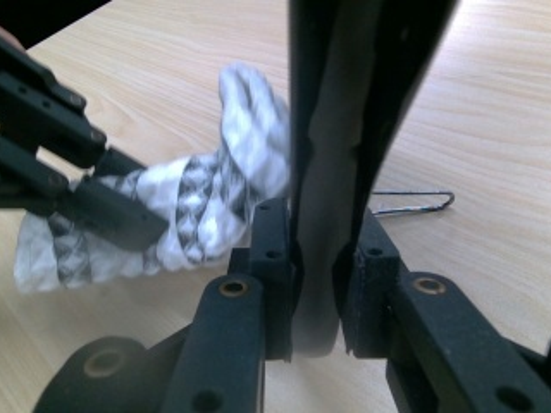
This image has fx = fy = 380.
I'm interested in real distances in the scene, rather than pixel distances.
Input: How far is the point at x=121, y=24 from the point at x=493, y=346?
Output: approx 51.9 centimetres
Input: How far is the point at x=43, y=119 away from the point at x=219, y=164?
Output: It's about 7.9 centimetres.
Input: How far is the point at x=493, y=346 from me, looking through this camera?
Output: 5.5 centimetres, roughly.
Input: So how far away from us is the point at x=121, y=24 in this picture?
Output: Maybe 45.6 centimetres.
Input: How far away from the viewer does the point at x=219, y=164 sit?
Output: It's 15.8 centimetres away.
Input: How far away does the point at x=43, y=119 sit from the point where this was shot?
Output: 16.0 centimetres.
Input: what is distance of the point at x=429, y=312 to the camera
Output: It's 6.4 centimetres away.
